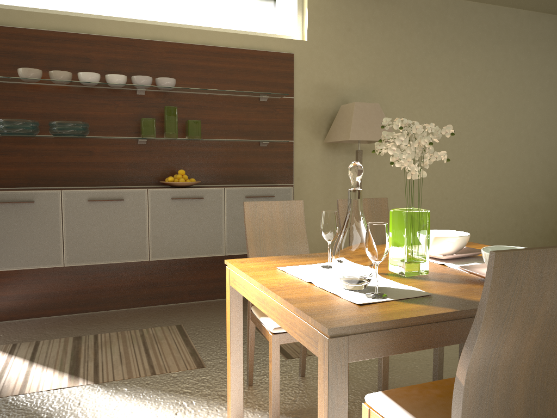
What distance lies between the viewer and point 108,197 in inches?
144

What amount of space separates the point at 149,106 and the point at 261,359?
7.48 feet

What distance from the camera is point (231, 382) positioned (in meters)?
2.15

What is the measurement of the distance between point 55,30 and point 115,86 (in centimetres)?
62

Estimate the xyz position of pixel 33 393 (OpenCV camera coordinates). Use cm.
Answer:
(-131, 98, 258)

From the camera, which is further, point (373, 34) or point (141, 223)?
point (373, 34)

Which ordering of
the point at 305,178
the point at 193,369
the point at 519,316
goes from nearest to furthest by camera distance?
the point at 519,316 → the point at 193,369 → the point at 305,178

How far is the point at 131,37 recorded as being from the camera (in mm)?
3985

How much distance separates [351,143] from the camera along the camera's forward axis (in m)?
4.82

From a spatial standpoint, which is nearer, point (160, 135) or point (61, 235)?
point (61, 235)

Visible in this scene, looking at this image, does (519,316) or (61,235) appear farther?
(61,235)

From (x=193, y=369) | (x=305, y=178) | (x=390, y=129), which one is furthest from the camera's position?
(x=305, y=178)

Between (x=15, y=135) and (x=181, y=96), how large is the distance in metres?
1.32

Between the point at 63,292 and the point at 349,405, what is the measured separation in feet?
8.46

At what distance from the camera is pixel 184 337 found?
3411 mm

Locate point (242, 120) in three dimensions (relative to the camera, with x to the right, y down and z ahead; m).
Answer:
(-0.32, -0.80, 4.35)

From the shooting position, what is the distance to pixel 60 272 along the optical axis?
3892mm

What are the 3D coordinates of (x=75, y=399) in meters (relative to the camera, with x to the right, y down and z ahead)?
(-1.05, 0.99, 2.51)

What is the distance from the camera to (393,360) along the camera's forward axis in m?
3.03

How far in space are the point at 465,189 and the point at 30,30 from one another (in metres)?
4.50

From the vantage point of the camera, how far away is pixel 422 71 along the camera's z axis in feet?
16.6

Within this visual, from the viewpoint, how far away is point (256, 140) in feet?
13.6

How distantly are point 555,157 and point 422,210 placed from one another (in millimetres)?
4975
